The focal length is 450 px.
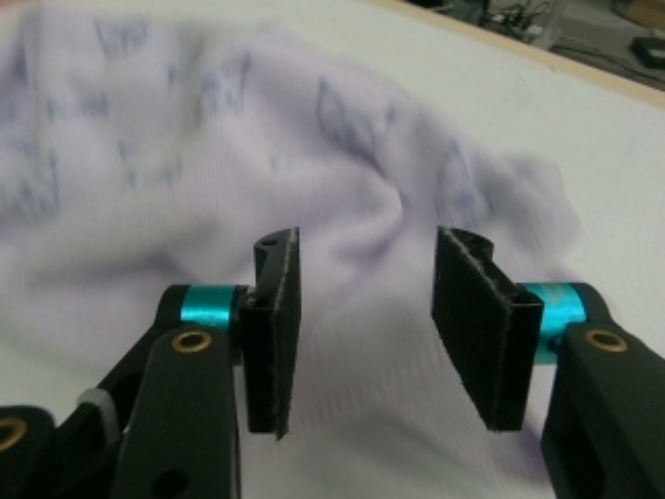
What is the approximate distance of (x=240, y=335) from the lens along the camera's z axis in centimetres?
7.5

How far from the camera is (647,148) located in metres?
0.283

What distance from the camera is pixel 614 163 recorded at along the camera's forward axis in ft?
0.890

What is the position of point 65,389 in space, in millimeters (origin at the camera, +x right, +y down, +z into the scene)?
(-95, 50, 157)

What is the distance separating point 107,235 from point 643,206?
26.4cm

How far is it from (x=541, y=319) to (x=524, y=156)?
0.726 ft

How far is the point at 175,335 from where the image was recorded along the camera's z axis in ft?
0.228

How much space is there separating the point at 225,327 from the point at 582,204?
23.0 centimetres

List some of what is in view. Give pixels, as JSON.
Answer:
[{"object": "cloth", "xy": [142, 156]}]

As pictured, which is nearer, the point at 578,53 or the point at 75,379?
the point at 75,379

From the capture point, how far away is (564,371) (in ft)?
0.227

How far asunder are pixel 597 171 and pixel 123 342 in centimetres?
26.3

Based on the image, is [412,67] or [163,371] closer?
[163,371]

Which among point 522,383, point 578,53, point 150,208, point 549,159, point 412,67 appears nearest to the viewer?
point 522,383

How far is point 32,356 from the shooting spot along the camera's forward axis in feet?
0.539

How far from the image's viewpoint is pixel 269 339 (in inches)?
2.82

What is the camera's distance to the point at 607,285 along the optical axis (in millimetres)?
209

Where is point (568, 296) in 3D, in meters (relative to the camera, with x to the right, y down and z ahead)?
(0.041, 0.008, 0.080)
